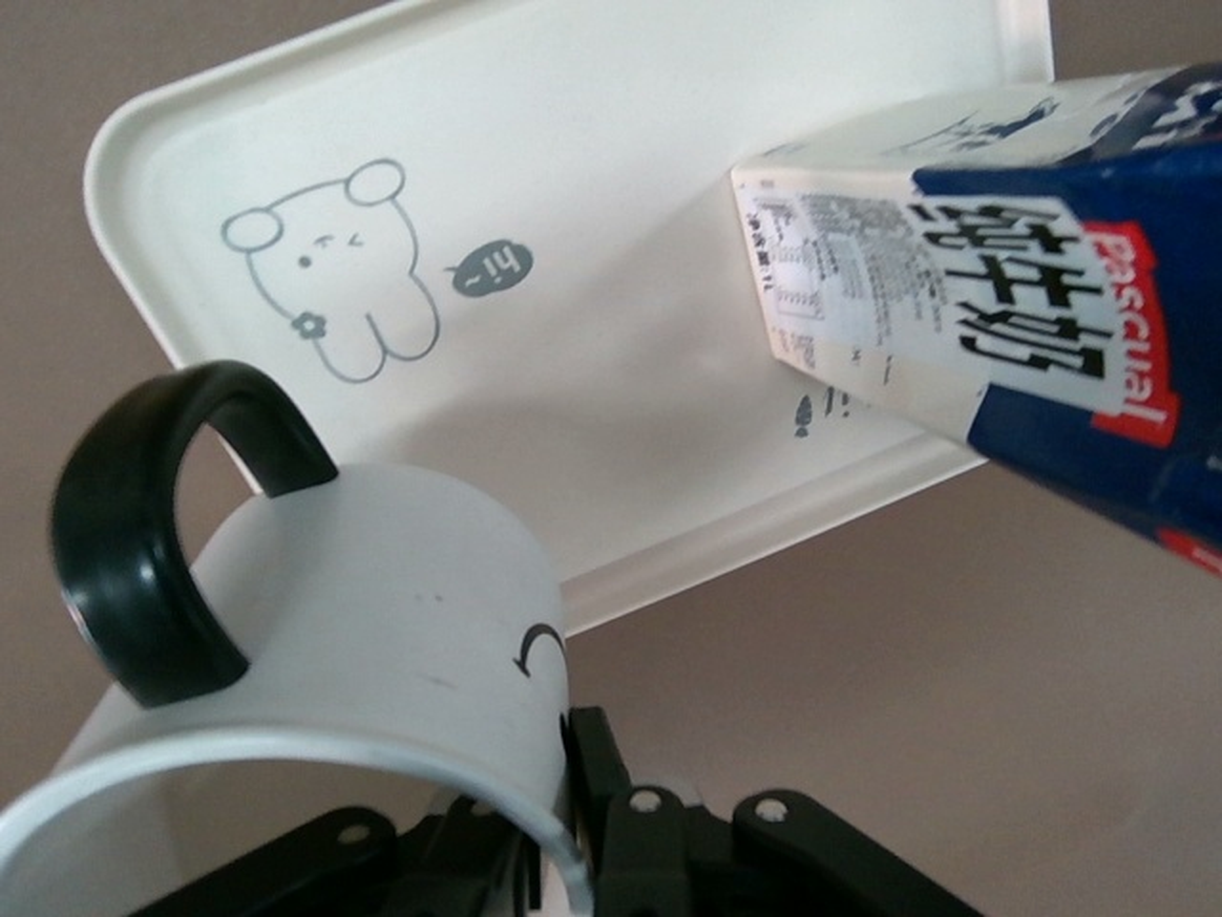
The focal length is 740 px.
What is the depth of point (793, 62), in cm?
24.4
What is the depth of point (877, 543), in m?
0.32
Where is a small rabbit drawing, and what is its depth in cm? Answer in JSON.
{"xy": [337, 268], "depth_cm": 24.1}
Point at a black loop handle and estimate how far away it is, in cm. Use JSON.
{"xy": [163, 514], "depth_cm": 9.6}
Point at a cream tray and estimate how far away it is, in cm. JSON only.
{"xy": [573, 289], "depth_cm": 25.9}
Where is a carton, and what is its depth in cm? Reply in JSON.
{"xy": [993, 325], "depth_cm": 16.8}
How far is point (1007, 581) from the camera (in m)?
0.34
